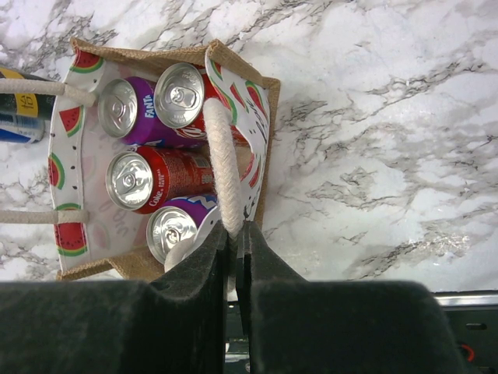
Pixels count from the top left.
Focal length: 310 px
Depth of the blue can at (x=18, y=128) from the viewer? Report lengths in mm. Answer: 442 mm.
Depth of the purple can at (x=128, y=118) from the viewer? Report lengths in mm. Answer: 273 mm.
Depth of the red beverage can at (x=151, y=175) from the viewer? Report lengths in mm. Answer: 269 mm.
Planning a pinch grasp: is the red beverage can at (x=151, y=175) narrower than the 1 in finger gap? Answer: No.
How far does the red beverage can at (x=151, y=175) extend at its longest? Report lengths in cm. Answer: 11 cm.
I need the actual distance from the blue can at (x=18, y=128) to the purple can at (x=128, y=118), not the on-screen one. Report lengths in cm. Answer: 29 cm.
